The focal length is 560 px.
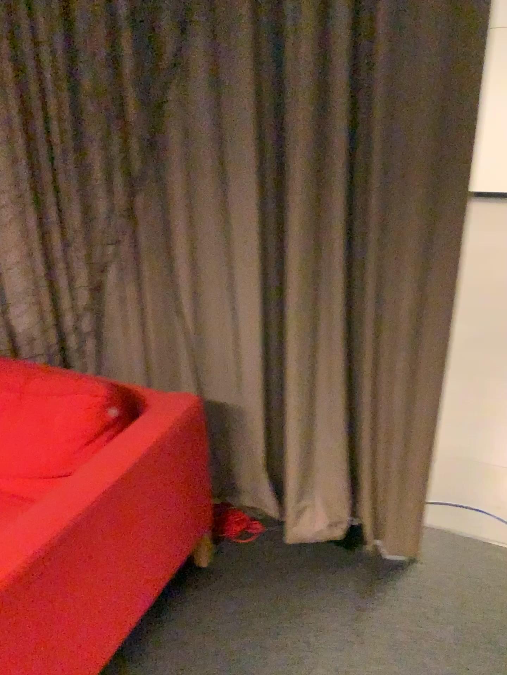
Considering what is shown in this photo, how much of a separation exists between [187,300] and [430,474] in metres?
1.25

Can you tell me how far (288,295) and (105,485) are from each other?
28.3 inches

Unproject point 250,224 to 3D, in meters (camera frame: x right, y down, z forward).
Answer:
(0.00, -0.31, 1.65)

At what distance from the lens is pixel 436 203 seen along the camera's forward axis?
1.45 metres

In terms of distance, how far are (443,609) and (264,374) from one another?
90 cm

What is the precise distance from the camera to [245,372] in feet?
5.97

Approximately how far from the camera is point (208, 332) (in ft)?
6.10

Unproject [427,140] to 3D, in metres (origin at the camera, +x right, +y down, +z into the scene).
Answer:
(0.44, -0.47, 1.39)

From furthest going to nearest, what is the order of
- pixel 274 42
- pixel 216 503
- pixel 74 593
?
pixel 216 503 → pixel 274 42 → pixel 74 593

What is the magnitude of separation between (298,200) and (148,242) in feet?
1.70

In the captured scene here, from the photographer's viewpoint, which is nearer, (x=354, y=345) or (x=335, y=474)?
(x=354, y=345)

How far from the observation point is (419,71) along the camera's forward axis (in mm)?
1339

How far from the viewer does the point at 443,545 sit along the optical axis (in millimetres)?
1945

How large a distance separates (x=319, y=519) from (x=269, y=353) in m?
0.61

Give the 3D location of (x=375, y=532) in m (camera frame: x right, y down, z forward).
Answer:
(0.41, 0.68, 1.89)

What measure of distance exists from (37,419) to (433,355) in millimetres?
1141

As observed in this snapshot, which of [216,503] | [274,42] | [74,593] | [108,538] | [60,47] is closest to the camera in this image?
[74,593]

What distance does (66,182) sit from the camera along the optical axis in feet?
5.85

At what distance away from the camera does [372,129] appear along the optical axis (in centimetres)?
143

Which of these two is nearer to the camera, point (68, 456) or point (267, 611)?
point (68, 456)

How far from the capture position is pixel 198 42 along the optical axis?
59.6 inches

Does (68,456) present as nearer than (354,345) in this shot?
Yes

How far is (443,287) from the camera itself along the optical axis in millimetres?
1521
